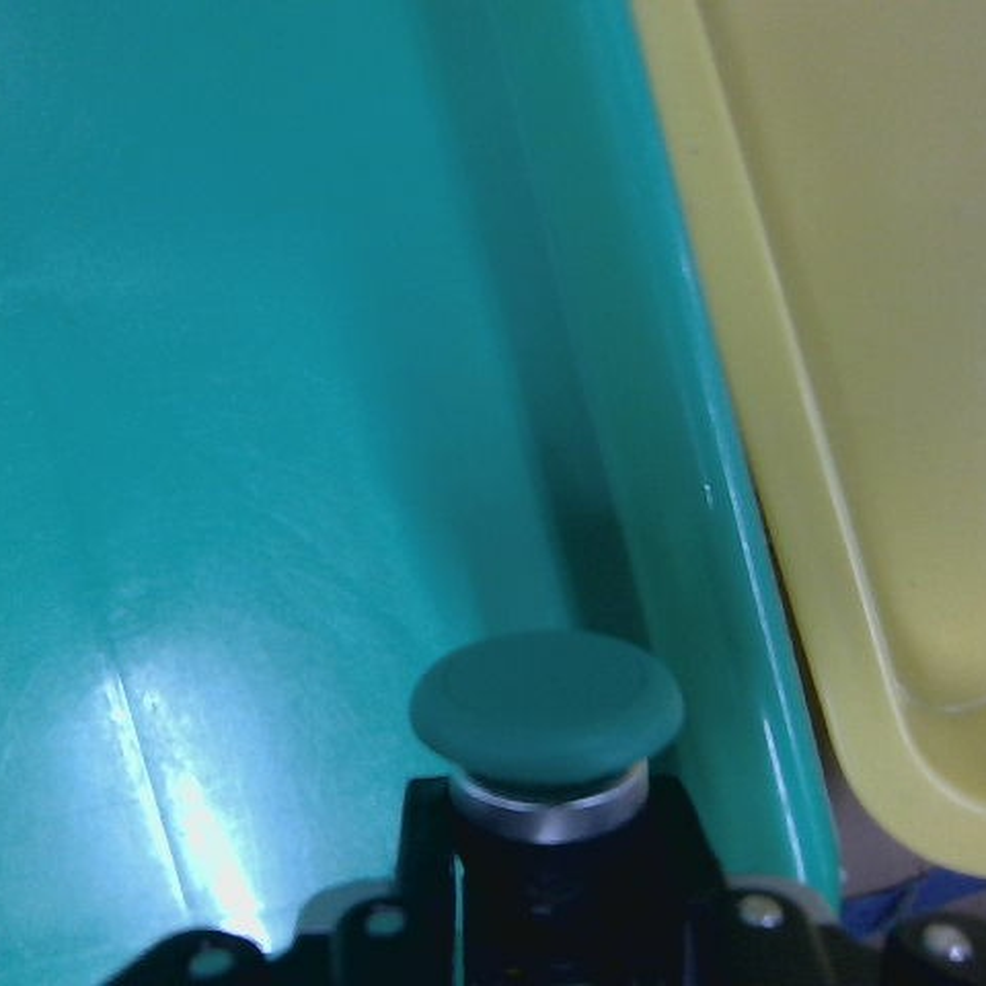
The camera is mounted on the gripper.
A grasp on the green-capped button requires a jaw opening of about 0.040 m.
